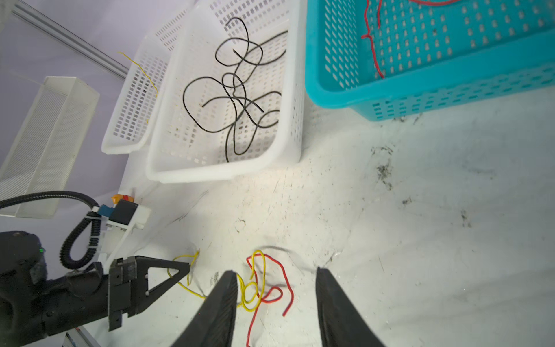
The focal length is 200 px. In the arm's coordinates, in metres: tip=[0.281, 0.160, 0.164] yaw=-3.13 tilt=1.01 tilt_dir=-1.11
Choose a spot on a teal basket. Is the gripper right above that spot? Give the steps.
Teal basket: pixel (484, 63)
Going straight down, the gripper lands at: (352, 265)
Error right in the image ≈ 0.114 m
Error up in the image ≈ 0.102 m
Image right, in the arm's axes = (cos(yaw), sin(yaw)) = (cos(-3.13), sin(-3.13)) = (-1.000, -0.012)
Image up, in the arm's axes = (-sin(yaw), cos(yaw)) = (0.012, -1.000)
Move = error right × image right + error up × image up = 0.114 × (-1.000, -0.012) + 0.102 × (0.012, -1.000) = (-0.113, -0.103) m
New position = tip + move = (0.281, 0.160) + (-0.113, -0.103) = (0.168, 0.057) m
Distance to move = √((-0.113)² + (-0.103)²) = 0.153 m
Lined up (within 0.02 m)? 0.153 ≥ 0.02, so no
